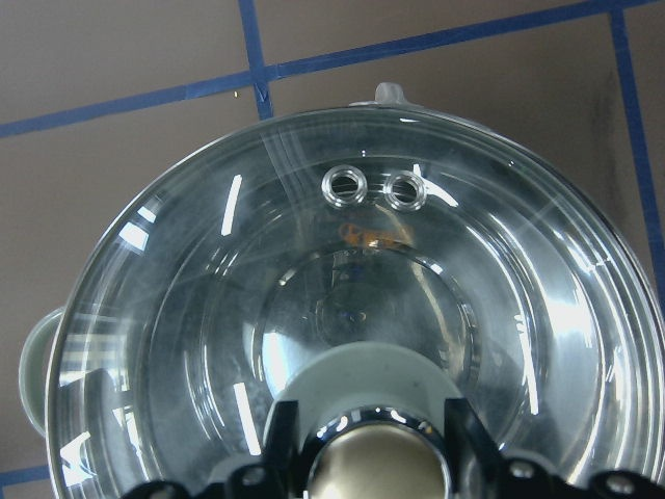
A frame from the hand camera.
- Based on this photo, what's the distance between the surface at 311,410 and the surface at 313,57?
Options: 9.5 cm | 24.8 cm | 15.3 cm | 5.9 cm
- 24.8 cm
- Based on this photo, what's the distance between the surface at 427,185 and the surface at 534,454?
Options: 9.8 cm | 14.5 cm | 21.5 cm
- 14.5 cm
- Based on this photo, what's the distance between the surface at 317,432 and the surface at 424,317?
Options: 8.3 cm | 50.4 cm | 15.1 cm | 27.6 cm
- 15.1 cm
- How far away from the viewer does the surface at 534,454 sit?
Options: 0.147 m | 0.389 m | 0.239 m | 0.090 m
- 0.239 m
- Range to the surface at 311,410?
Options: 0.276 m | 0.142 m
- 0.142 m
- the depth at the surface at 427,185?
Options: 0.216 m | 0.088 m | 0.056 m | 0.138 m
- 0.216 m
